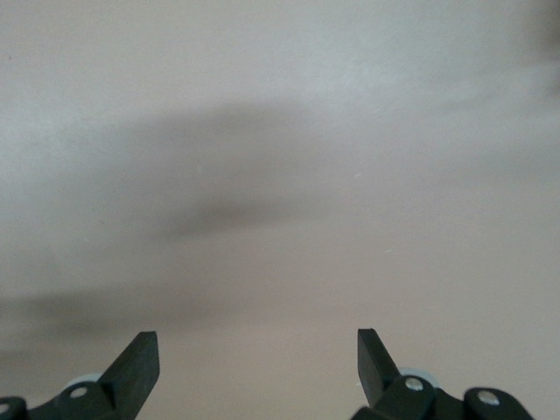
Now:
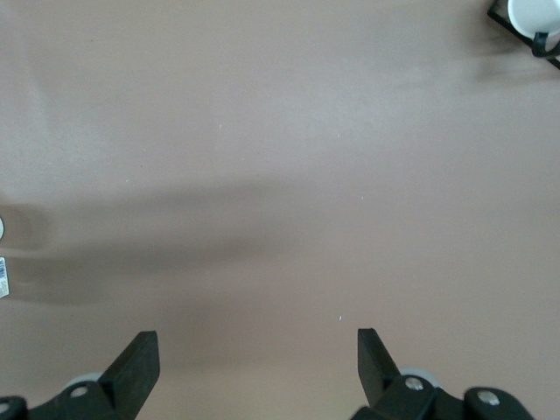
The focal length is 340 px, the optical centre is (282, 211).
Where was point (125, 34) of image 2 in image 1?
[54, 48]
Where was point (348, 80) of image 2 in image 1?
[367, 102]
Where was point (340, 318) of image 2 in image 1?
[356, 383]
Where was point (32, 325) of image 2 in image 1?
out of view
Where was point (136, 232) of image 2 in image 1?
[103, 298]
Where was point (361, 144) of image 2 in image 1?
[384, 187]
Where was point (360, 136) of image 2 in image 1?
[382, 176]
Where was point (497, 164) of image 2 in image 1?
out of view
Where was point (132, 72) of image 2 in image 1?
[71, 100]
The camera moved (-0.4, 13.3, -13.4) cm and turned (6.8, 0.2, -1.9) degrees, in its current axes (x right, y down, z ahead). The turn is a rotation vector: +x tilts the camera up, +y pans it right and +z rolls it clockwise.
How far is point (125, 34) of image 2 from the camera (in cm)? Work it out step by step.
In image 1: (54, 48)
Lens distortion: small
Corrected for the turn = (54, 48) rotated by (-6.8, -0.2, 1.9) degrees = (68, 88)
Disparity in x = 68 − 125 = -57 px
Pixels from centre = 68 − 282 = -214 px
Depth = (focal length × move right − pixels from centre × move ahead) ÷ disparity = (340 × (-0.4) − (-214) × (-13.4)) ÷ (-57) = (-136 − 2867.6) ÷ (-57) = -3003.6 ÷ (-57) = 52.7 cm
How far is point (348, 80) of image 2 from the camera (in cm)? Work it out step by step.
In image 1: (367, 102)
Lens distortion: small
Corrected for the turn = (367, 102) rotated by (-6.8, -0.2, 1.9) degrees = (366, 148)
Disparity in y = 148 − 80 = 68 px
Pixels from centre = 148 − 211 = -63 px
Depth = (focal length × move down − pixels from centre × move ahead) ÷ disparity = (340 × 13.3 − (-63) × (-13.4)) ÷ 68 = (4522 − 844.2) ÷ 68 = 3677.8 ÷ 68 = 54.1 cm
